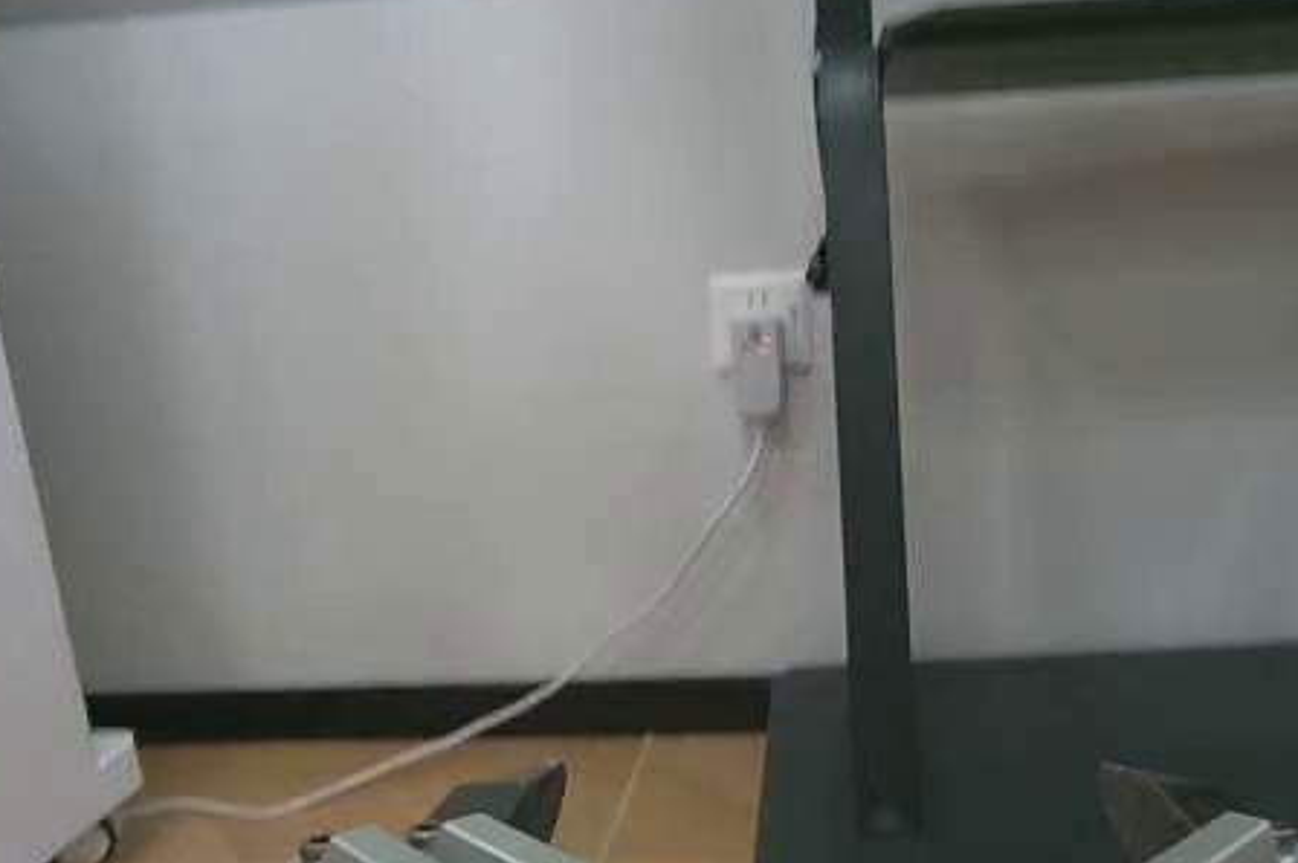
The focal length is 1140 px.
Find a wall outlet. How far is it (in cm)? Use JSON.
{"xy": [746, 299], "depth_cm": 100.2}
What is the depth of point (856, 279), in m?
0.72
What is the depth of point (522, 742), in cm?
110.9
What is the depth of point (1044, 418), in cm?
101.6
